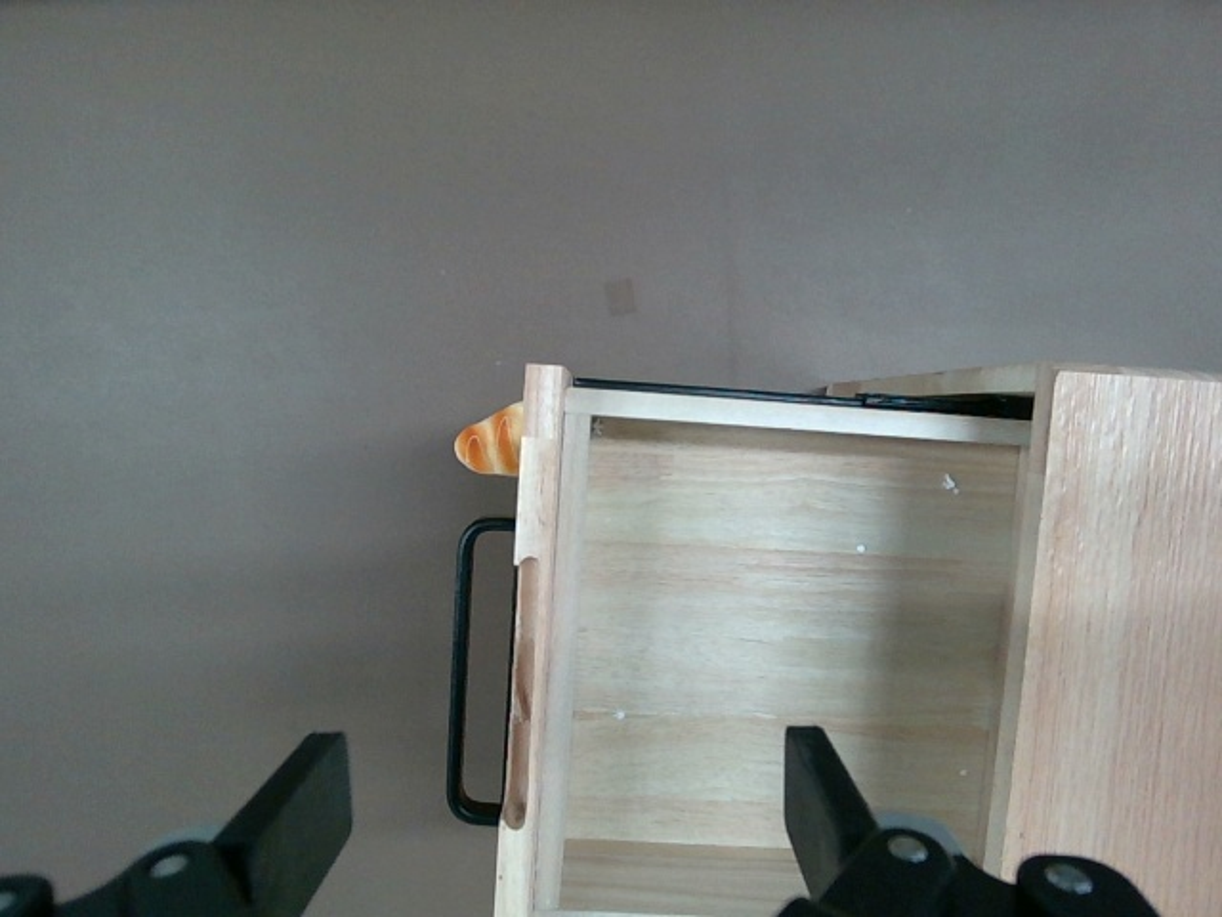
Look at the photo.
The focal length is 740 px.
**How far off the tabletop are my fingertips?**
Approximately 19.2 inches.

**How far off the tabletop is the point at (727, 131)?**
Approximately 0.0 inches.

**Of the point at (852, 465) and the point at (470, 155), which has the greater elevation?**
The point at (852, 465).

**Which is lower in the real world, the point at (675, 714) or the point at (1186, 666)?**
The point at (675, 714).

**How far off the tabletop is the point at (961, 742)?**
Approximately 8.4 inches.

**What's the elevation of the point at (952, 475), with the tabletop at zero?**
Approximately 8.4 inches.

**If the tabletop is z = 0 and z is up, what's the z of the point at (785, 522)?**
Approximately 8.5 inches.

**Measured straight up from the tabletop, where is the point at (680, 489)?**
Approximately 8.6 inches.

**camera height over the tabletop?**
Approximately 25.4 inches.

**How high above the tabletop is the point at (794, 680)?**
Approximately 8.4 inches.

